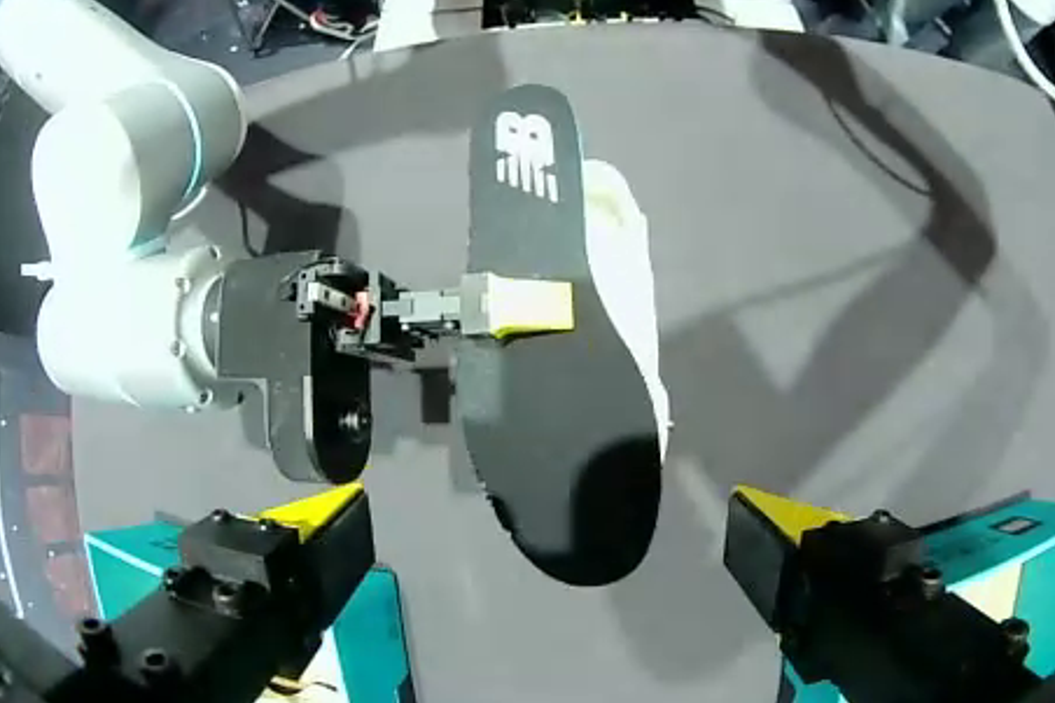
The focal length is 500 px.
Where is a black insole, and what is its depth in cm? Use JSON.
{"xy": [554, 407], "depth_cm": 22.3}
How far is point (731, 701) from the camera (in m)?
0.39
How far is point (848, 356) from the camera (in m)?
0.44
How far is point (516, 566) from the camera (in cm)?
42.6
